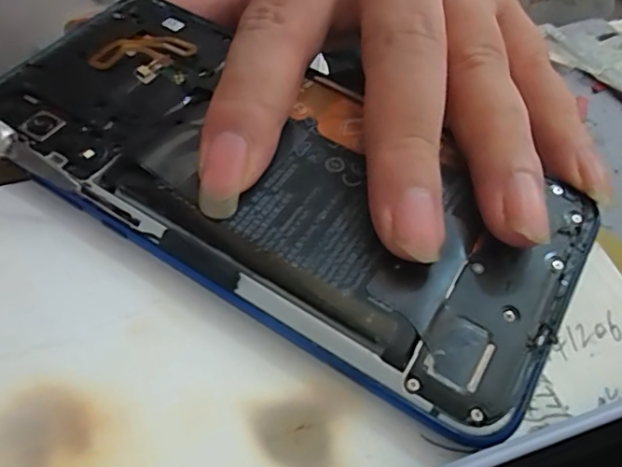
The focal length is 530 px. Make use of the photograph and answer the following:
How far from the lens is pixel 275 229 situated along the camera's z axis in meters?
0.124

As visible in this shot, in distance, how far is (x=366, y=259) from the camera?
0.120m

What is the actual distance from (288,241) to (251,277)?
13mm

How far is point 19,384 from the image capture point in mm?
108

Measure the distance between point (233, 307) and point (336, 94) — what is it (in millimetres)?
69

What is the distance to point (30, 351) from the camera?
0.368ft

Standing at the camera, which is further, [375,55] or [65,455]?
[375,55]

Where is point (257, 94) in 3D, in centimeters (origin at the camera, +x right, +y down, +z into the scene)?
(-1.3, -3.4, 13.0)

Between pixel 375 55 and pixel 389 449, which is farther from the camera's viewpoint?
pixel 375 55

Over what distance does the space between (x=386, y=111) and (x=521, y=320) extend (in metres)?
0.056

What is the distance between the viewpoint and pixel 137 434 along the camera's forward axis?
4.11 inches

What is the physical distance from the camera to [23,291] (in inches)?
4.72

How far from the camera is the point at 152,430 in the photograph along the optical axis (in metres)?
0.105

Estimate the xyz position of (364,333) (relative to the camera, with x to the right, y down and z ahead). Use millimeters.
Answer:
(11, 21, 110)

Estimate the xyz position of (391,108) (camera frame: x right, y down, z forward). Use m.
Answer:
(0.019, -0.029, 0.123)

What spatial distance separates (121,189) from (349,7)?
85mm

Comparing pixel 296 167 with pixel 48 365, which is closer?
pixel 48 365

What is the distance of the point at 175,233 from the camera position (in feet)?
0.403

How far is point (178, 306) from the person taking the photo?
12.0cm

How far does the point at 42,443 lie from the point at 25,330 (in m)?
0.025

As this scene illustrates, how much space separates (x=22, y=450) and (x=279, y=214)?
0.071 metres
